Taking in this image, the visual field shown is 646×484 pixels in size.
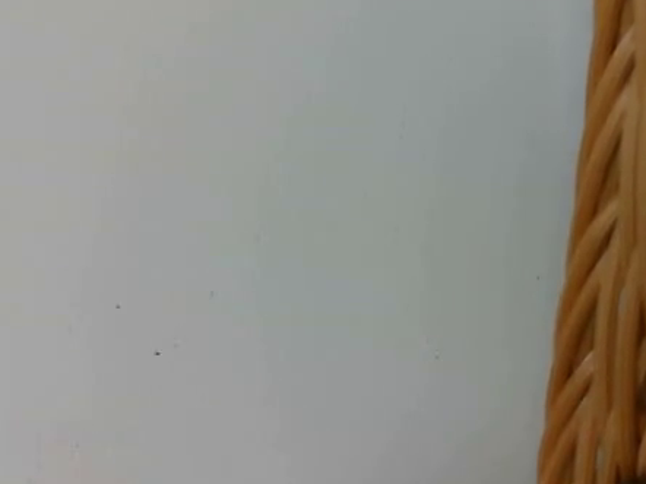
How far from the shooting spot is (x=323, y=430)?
234 millimetres

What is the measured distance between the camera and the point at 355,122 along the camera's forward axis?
22.7 centimetres

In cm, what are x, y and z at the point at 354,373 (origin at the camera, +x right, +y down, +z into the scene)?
(0.8, 3.5, 23.5)

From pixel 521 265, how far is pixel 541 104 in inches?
1.77

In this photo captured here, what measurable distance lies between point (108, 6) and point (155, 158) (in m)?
0.03

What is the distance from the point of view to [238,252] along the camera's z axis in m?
0.22

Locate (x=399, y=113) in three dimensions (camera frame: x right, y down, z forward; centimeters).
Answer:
(2.0, -3.3, 23.1)

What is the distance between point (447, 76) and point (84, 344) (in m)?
0.11

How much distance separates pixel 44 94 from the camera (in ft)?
0.66

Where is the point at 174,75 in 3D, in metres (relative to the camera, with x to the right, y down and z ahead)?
(-0.034, -0.038, 0.210)

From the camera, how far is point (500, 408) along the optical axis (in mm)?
254

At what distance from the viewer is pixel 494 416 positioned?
25.4 centimetres

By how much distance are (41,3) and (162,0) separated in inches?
1.01

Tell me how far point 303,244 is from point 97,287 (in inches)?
1.99

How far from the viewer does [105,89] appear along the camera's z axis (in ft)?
0.67

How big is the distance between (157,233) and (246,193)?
0.076 feet

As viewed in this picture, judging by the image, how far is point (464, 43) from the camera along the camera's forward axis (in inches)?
9.30

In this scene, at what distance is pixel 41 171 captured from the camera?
0.662 ft
